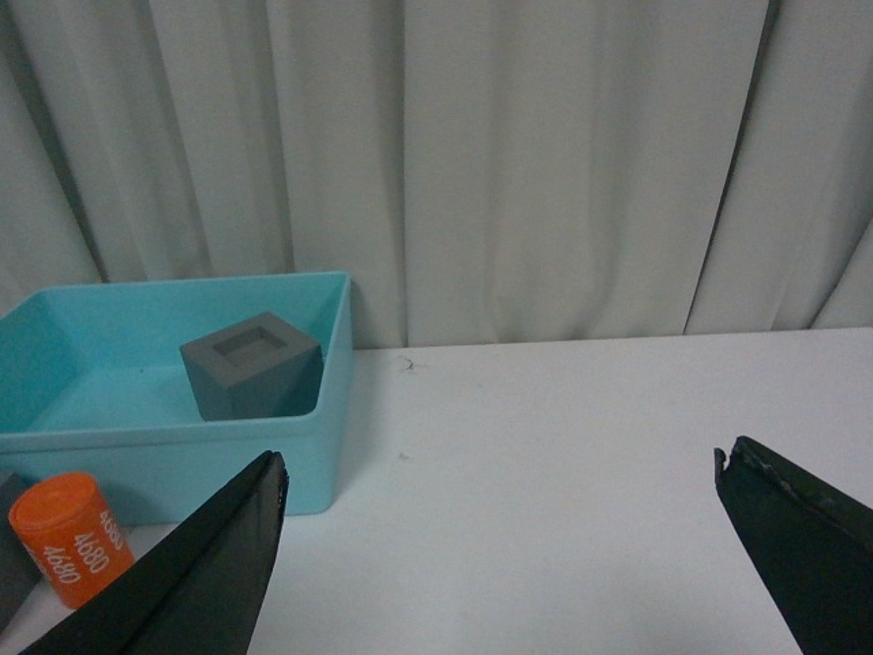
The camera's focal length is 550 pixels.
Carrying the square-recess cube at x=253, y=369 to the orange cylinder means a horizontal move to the left in the frame.
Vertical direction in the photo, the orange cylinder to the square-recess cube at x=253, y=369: up.
